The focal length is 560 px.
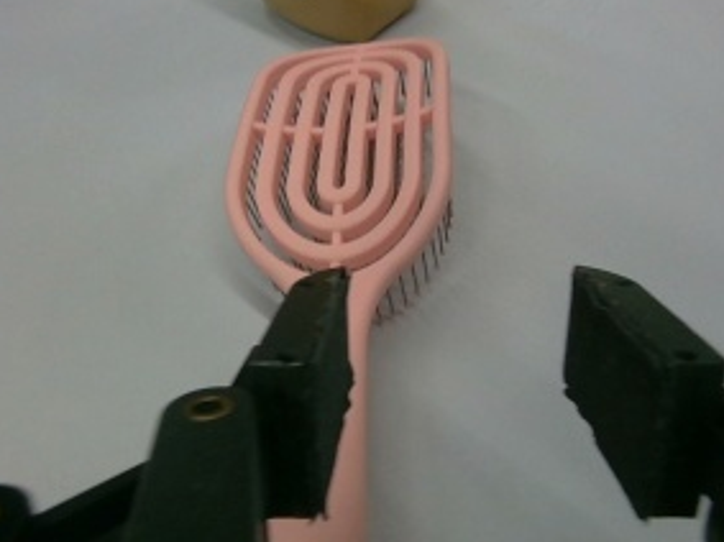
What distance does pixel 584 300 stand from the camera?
8.8cm

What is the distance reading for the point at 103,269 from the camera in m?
0.206

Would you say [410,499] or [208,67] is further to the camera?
[208,67]

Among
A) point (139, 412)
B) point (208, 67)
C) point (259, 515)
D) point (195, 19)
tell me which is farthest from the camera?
point (195, 19)

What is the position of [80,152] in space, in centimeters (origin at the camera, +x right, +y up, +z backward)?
(-11.7, 5.0, -24.3)

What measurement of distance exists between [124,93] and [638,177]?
22.6 centimetres

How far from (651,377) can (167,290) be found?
0.166 m

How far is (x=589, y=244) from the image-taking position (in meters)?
0.190

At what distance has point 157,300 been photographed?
196 millimetres

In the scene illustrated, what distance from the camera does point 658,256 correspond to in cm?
18.4

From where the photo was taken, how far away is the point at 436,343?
17.5cm

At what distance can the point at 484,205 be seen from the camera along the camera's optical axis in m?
0.205

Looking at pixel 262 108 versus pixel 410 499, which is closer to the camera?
pixel 410 499

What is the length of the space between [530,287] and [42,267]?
17.3cm

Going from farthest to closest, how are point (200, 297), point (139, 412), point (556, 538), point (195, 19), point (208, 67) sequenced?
1. point (195, 19)
2. point (208, 67)
3. point (200, 297)
4. point (139, 412)
5. point (556, 538)

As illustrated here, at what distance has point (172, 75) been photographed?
0.268 meters

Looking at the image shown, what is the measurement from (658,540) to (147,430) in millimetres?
145

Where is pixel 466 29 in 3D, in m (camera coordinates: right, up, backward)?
(0.052, 0.118, -0.269)

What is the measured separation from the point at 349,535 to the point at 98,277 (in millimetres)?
140

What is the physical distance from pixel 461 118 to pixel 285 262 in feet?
0.360

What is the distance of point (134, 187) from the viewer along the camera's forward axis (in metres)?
0.228

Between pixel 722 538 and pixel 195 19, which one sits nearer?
pixel 722 538

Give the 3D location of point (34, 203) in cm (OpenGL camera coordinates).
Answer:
(-12.7, 2.7, -22.9)
